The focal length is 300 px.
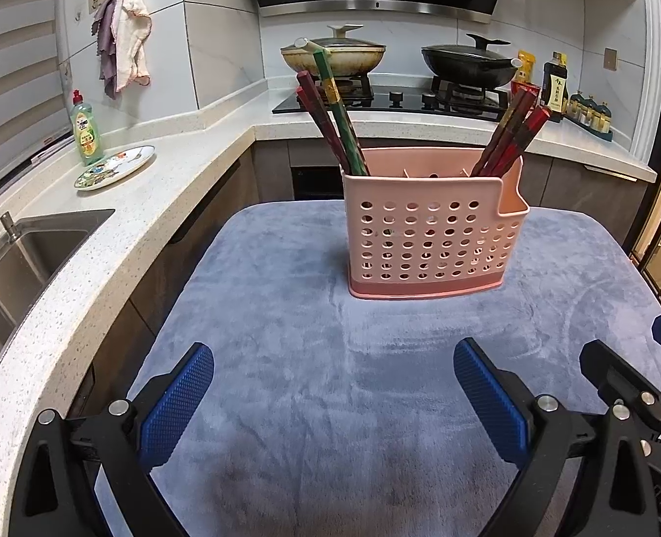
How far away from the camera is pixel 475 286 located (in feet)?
1.024

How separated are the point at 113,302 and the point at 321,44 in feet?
2.540

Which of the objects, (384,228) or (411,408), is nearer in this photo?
(411,408)

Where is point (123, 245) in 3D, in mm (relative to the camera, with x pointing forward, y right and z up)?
(305, -252, 24)

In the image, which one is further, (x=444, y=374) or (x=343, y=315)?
(x=343, y=315)

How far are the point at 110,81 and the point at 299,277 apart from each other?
75.9 centimetres

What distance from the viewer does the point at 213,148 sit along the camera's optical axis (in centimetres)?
53.3

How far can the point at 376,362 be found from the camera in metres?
0.263

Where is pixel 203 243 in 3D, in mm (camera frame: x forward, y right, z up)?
(486, -219, 41)

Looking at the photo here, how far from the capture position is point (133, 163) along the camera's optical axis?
0.519 metres

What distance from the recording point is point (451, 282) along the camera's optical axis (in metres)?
0.304

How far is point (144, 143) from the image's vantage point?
0.650 m

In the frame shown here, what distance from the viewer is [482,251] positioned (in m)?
0.276

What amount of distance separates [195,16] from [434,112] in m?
0.672

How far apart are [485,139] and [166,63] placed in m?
0.809

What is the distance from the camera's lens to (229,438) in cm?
21.3

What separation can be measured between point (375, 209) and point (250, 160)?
54.5 cm

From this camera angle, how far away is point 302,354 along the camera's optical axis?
0.275 m

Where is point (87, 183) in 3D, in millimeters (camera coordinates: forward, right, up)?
(459, -508, 170)

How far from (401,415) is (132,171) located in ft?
1.939

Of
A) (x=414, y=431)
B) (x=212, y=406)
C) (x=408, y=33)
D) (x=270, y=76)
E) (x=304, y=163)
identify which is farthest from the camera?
(x=270, y=76)

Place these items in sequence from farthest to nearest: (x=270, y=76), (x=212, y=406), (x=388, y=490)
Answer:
(x=270, y=76) > (x=212, y=406) > (x=388, y=490)

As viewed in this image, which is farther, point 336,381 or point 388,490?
point 336,381
